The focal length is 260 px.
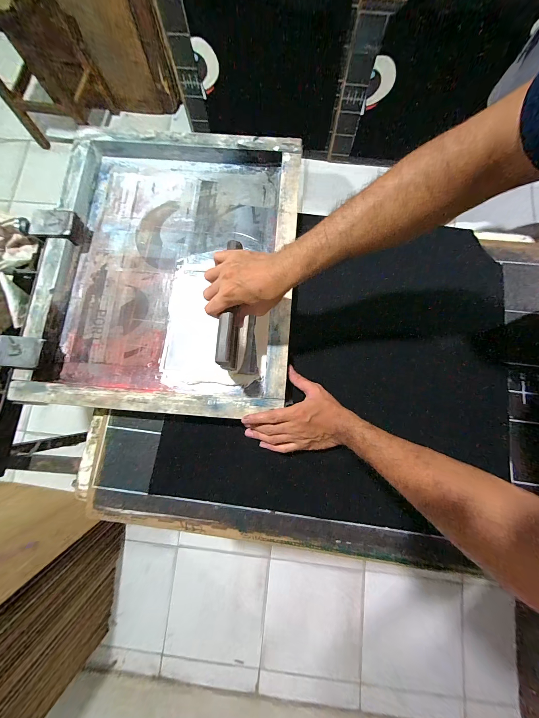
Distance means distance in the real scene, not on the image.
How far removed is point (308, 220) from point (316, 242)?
282 millimetres

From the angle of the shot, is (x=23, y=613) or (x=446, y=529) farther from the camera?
(x=23, y=613)

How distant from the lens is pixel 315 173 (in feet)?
4.553

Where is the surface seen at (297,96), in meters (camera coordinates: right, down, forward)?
(0.122, -1.160, 1.090)

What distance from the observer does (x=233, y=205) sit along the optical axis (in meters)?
0.527

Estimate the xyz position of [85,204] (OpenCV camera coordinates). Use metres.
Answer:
(-0.377, -0.319, 0.520)

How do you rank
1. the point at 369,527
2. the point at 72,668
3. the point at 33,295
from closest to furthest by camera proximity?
1. the point at 369,527
2. the point at 33,295
3. the point at 72,668

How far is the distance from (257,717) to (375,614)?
0.607m

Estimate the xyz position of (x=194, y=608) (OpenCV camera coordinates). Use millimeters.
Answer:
(-318, 1052, 1117)

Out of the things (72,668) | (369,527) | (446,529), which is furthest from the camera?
(72,668)

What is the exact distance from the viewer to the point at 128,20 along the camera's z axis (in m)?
1.125

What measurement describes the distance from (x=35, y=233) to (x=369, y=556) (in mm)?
816

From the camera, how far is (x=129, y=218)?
0.526 metres

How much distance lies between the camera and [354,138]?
4.150ft

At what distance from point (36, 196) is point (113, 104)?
66.3cm

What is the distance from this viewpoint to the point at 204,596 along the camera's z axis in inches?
44.64

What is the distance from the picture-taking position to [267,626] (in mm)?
1118

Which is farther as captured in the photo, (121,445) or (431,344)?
(431,344)

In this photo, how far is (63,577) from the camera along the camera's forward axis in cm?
87.9

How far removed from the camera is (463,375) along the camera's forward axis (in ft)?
1.626

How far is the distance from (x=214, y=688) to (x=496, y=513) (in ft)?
4.861

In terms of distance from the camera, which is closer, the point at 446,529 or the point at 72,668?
the point at 446,529

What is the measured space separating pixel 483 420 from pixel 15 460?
863 mm
